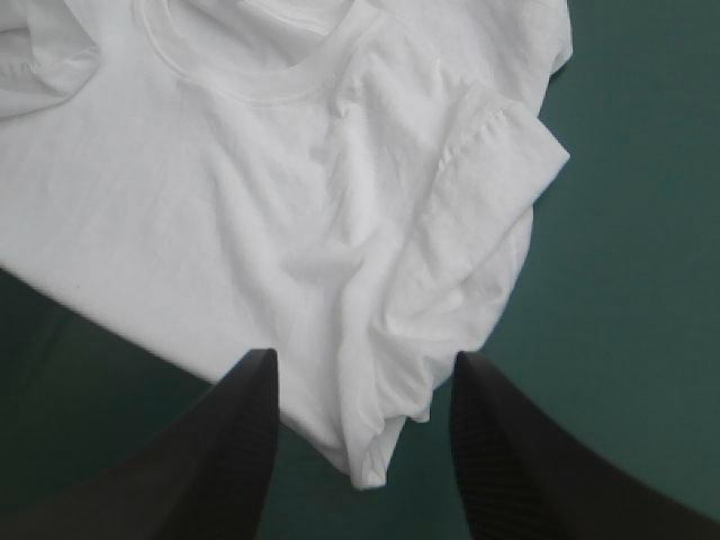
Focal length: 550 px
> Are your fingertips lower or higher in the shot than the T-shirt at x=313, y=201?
Lower.
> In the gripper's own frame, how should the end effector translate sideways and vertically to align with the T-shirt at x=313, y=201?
3.0 centimeters to the left / 2.4 centimeters down.
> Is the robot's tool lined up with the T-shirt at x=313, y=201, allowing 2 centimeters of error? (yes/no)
No.
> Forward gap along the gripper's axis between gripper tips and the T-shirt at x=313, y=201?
22.7 centimeters.
